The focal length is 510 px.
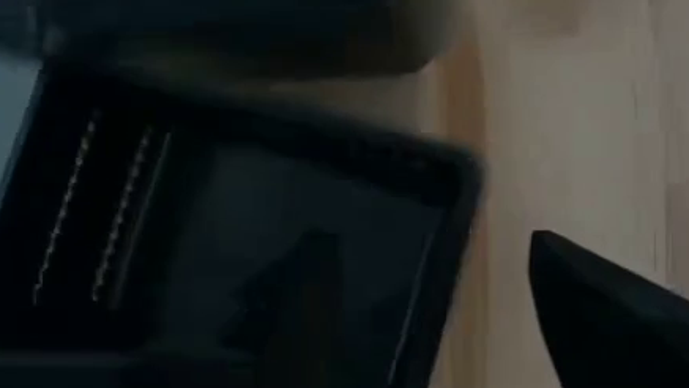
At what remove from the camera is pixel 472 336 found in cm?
32.6

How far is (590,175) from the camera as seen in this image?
31.2 cm

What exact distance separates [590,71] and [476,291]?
163 mm

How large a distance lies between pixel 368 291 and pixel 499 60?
0.179m

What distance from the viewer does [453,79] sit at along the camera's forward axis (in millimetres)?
347

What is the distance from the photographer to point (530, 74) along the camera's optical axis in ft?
1.083

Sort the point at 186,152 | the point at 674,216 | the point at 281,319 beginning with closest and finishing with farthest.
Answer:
the point at 281,319 → the point at 674,216 → the point at 186,152

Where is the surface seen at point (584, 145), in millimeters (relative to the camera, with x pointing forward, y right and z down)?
(315, 156, -31)

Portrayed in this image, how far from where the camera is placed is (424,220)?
33.3cm

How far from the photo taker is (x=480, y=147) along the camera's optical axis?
0.336 metres

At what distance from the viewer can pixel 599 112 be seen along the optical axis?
0.314 meters

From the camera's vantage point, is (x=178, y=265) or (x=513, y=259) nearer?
(x=513, y=259)

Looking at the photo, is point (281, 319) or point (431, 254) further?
point (431, 254)

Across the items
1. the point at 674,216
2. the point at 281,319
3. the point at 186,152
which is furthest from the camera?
the point at 186,152

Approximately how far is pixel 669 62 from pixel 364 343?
26.8cm

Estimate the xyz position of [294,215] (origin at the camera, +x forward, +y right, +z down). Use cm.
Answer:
(34.9, -3.3, 1.4)

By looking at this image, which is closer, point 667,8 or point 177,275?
point 667,8

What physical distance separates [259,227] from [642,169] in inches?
9.96

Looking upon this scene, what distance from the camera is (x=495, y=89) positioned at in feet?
1.105

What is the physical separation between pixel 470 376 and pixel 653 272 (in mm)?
131

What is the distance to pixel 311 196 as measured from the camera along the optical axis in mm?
346

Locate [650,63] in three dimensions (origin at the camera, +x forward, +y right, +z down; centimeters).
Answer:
(30.7, 19.8, -8.4)

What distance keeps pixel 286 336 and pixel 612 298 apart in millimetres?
47
